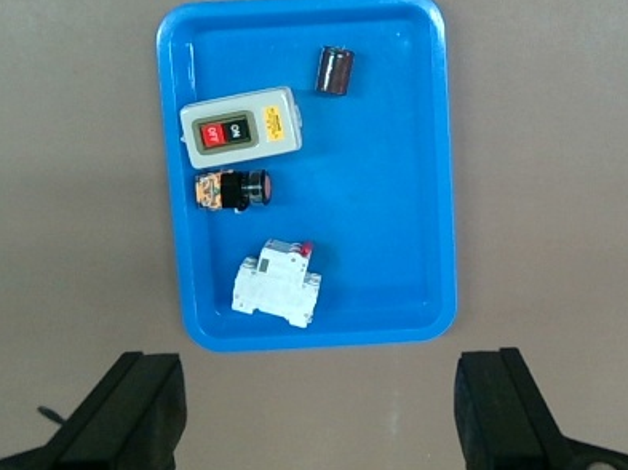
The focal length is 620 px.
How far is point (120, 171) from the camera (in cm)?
60.7
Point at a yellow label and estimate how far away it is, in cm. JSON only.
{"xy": [270, 112], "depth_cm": 54.7}
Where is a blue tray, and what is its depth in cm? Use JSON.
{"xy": [366, 192], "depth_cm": 60.5}
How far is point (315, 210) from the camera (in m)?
0.608
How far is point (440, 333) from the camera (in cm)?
59.2
